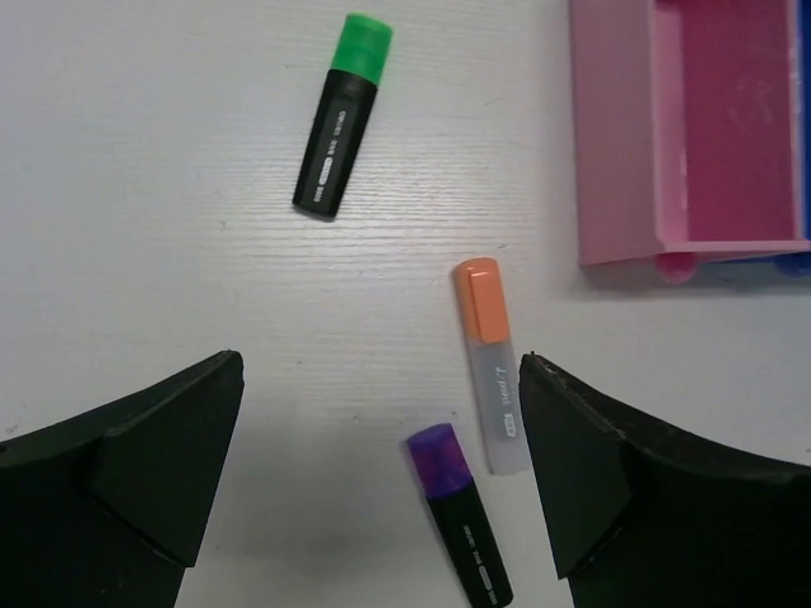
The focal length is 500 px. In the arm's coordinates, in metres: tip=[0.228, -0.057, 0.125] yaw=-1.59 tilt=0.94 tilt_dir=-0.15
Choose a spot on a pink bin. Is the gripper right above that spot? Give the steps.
Pink bin: pixel (688, 88)
Going straight down, the gripper lands at: (348, 349)
Error right in the picture ≈ 0.197 m
Error up in the picture ≈ 0.154 m
Picture right, in the arm's axes = (cos(yaw), sin(yaw)) = (cos(-1.59), sin(-1.59)) = (-0.019, -1.000)
Picture up, in the arm's axes = (-sin(yaw), cos(yaw)) = (1.000, -0.019)
Move = error right × picture right + error up × picture up = 0.197 × (-0.019, -1.000) + 0.154 × (1.000, -0.019) = (0.150, -0.200) m
Goal = tip + move = (0.228, -0.057) + (0.150, -0.200) = (0.378, -0.257) m
Length of the move = √(0.150² + (-0.200)²) = 0.250 m
Lined up (within 0.02 m)? 0.250 ≥ 0.02, so no
